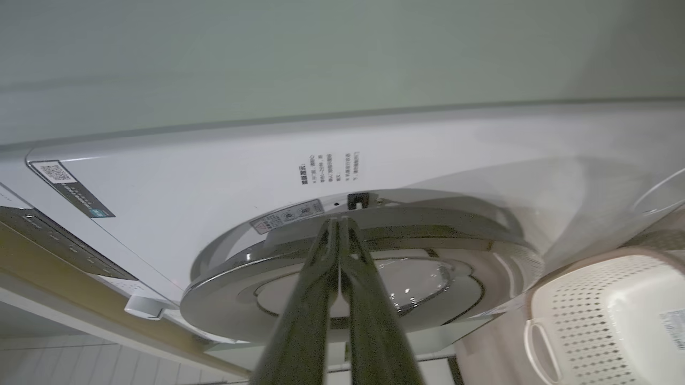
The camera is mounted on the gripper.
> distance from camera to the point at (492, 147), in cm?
Approx. 18.6 cm.
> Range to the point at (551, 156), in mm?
Approx. 199 mm.
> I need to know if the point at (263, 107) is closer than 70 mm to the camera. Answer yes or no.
No.
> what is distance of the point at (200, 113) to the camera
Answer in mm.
Approx. 151 mm.
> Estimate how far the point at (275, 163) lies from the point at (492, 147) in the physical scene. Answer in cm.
Approx. 15.5 cm.
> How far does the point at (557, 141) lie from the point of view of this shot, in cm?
Approx. 18.8 cm.
